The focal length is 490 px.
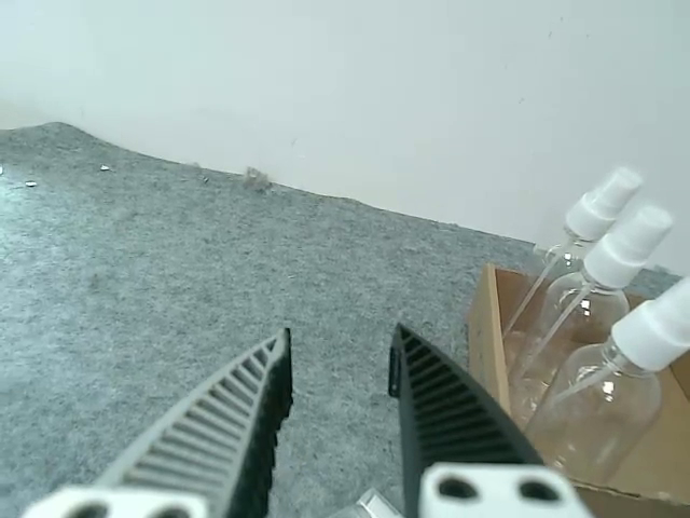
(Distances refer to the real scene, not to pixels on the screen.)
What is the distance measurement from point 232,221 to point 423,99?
9.55 inches

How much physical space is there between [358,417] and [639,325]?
0.20m

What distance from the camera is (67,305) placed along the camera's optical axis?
390 mm

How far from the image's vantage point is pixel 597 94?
475 millimetres

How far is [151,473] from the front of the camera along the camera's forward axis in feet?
0.28

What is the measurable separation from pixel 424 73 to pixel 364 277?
224 mm

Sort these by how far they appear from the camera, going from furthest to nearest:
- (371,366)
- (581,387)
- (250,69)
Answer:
(250,69) → (371,366) → (581,387)

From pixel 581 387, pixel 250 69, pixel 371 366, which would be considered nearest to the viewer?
pixel 581 387

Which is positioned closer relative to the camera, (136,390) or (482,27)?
(136,390)

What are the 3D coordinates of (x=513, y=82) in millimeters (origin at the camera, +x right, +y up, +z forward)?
(171, 181, 490)

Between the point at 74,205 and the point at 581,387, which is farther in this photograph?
the point at 74,205

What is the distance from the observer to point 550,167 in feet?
1.74

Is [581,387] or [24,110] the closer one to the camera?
[581,387]

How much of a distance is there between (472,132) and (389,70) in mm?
112

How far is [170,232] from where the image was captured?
0.48 metres

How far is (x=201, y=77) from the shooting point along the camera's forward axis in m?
0.57

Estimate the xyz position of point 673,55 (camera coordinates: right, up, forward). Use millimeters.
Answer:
(297, 187, 436)

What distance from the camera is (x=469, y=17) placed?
1.511 feet

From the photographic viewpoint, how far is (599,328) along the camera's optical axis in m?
0.31

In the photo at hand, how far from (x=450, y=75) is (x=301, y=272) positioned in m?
0.26

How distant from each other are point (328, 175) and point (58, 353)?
0.36m

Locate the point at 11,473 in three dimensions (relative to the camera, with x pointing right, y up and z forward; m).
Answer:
(-0.197, -0.125, 0.287)

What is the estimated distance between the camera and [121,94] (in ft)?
2.00
